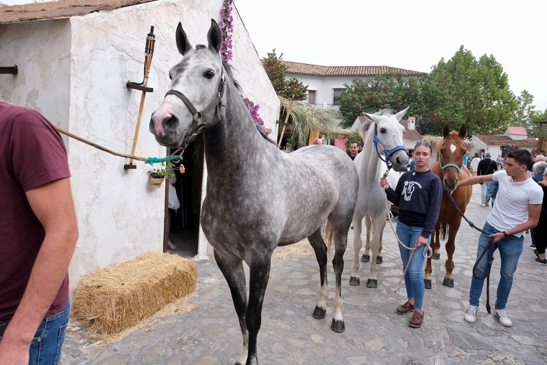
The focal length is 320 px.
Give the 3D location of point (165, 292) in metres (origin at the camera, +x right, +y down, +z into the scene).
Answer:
(-1.25, 1.27, 3.69)

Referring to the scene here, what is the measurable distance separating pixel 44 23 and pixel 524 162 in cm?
503

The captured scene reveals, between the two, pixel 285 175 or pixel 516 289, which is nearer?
pixel 285 175

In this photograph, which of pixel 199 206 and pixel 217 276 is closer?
pixel 217 276

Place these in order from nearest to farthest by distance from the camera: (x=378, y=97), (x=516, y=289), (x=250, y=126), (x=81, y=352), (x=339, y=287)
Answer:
(x=250, y=126), (x=81, y=352), (x=339, y=287), (x=516, y=289), (x=378, y=97)

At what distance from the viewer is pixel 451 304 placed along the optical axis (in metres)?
4.09

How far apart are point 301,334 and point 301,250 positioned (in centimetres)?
305

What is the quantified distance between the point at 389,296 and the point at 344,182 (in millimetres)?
1809

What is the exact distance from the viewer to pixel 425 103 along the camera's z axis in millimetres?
29125

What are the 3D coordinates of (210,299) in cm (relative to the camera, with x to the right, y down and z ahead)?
(-78, 146, 397)

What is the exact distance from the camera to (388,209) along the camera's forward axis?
13.8ft

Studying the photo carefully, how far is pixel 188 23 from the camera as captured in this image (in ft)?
15.2

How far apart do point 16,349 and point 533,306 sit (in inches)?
210

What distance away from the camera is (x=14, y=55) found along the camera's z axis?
331cm

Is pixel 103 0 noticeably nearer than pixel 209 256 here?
Yes

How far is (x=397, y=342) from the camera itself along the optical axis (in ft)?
10.5

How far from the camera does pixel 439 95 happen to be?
2866 centimetres

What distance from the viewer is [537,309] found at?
4.04m

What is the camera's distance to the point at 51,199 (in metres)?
0.95

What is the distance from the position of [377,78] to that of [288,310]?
31.7m

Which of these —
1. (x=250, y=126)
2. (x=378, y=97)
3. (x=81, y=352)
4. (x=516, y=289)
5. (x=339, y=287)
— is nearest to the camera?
(x=250, y=126)

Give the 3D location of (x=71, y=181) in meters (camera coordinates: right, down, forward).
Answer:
(-2.00, -0.01, 3.16)

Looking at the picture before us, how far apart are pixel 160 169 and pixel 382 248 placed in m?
4.65
